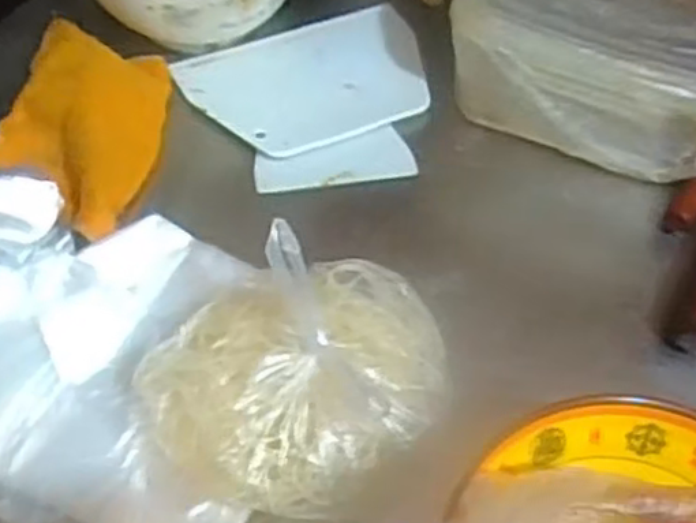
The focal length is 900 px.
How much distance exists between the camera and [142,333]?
1.851ft

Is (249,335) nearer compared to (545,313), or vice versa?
(249,335)

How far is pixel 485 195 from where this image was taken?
0.68m

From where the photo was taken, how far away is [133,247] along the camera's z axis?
594 mm

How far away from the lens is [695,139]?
657 mm

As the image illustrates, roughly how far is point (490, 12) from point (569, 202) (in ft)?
0.49

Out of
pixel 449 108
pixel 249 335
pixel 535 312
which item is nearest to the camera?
pixel 249 335

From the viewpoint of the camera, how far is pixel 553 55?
622 millimetres

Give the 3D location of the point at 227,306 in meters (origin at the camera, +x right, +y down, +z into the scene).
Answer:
(-0.071, 0.027, 0.525)

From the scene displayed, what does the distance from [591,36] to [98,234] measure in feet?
1.15

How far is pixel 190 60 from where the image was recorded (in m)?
0.72

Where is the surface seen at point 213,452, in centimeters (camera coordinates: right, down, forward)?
(-7.2, 10.3, 47.3)

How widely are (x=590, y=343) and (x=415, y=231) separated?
0.15 m

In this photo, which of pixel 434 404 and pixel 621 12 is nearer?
pixel 434 404

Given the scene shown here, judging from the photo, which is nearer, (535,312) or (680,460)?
(680,460)

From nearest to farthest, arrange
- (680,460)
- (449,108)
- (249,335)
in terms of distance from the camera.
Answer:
(680,460) → (249,335) → (449,108)

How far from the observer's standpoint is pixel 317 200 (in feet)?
2.18

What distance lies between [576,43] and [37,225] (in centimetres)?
37.1

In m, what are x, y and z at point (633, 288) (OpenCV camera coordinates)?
(0.203, 0.020, 0.634)

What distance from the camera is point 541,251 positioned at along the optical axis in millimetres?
653

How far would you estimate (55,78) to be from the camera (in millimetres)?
670

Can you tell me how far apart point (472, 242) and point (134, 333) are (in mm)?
248

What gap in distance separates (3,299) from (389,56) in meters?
0.36
